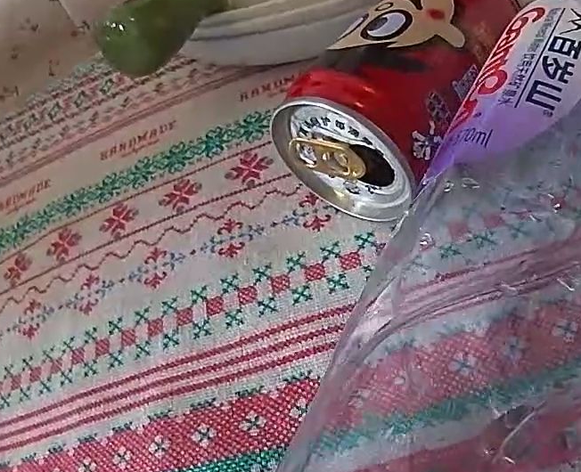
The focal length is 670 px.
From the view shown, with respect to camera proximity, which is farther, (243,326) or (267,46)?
(267,46)

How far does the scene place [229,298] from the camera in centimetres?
17.3

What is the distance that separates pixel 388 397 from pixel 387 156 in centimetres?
7.1

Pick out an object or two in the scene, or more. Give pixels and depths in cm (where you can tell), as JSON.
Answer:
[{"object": "clear bottle", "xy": [465, 420]}, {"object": "worktop", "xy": [62, 331], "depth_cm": 19.1}]

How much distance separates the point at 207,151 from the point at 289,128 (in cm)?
8.1

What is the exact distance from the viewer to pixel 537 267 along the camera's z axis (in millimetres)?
95

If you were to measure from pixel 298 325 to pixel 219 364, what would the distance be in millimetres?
26

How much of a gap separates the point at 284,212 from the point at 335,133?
54mm

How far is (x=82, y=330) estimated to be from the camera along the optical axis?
0.187 meters

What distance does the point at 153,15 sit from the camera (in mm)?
182

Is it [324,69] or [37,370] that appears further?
[37,370]

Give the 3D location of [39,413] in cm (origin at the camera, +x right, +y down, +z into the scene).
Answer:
(-9.0, 5.6, 17.3)

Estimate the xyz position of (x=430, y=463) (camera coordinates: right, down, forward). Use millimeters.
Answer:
(19, 32, 72)

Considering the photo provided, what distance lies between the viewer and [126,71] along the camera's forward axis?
0.189 m

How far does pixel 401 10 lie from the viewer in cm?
14.8

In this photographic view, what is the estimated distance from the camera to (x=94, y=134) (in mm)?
267

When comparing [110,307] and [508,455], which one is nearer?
[508,455]

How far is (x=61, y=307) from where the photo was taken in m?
0.199
